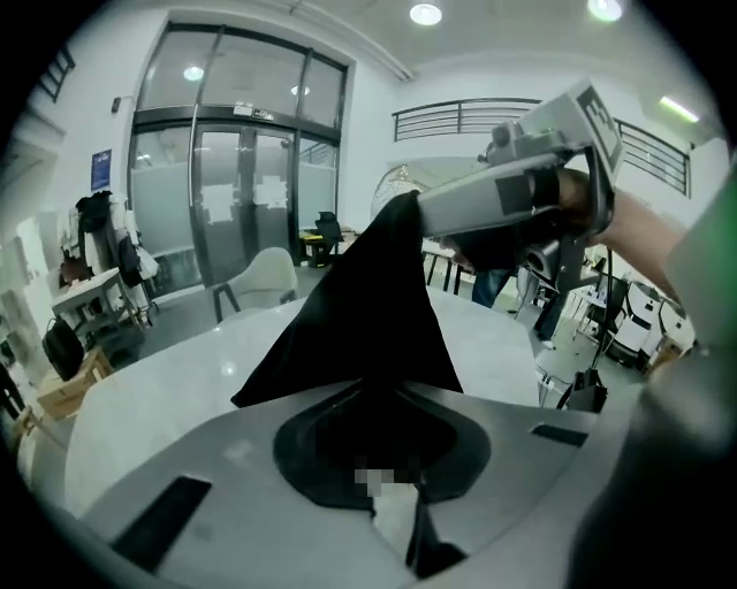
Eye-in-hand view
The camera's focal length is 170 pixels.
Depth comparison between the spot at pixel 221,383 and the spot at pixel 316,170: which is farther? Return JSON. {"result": "spot at pixel 316,170"}
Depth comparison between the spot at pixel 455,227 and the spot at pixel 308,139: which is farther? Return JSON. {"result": "spot at pixel 308,139"}
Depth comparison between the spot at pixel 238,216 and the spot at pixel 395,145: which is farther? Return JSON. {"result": "spot at pixel 395,145"}
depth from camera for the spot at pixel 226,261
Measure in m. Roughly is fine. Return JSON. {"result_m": 2.2}
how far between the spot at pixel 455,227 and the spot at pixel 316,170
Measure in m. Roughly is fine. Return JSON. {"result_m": 3.7}
